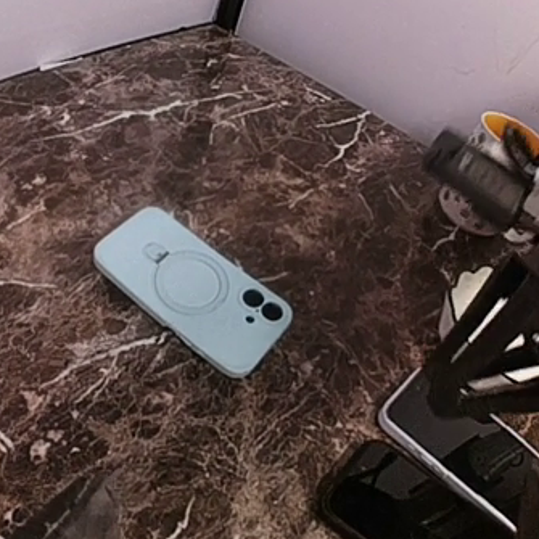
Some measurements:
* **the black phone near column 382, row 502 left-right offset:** right: 0.046 m
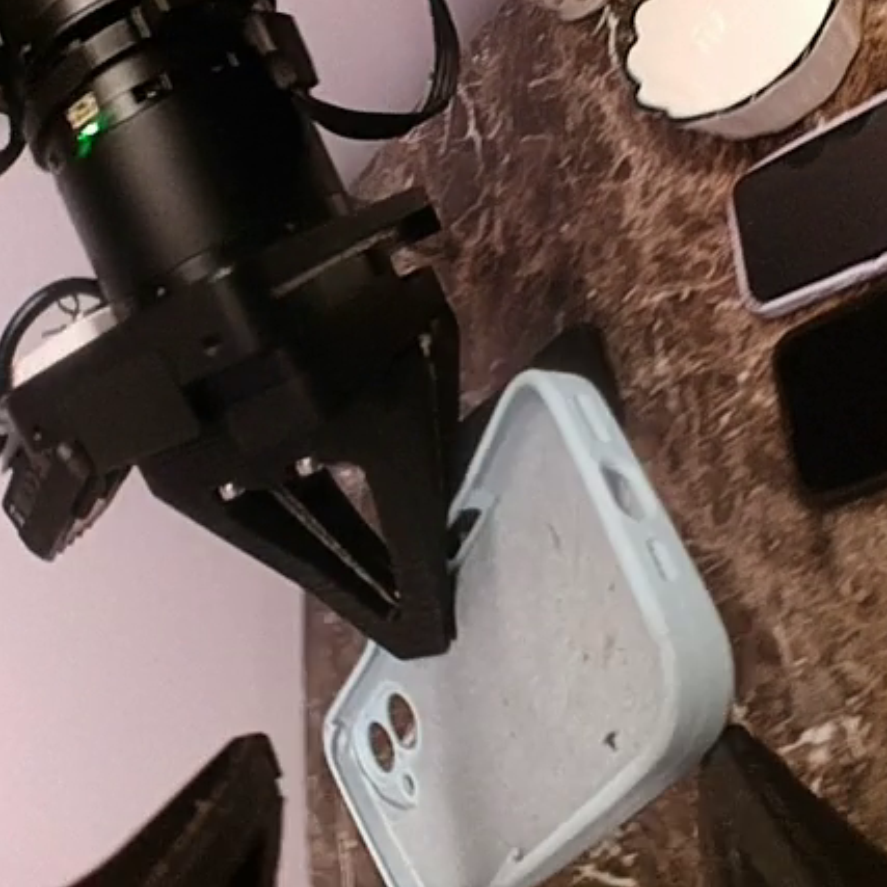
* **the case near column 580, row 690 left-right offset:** right: 0.017 m
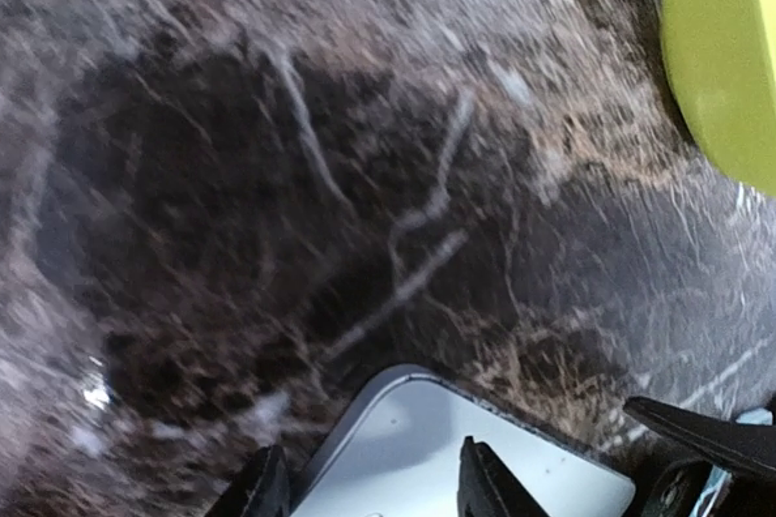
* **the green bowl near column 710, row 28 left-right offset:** right: 0.094 m
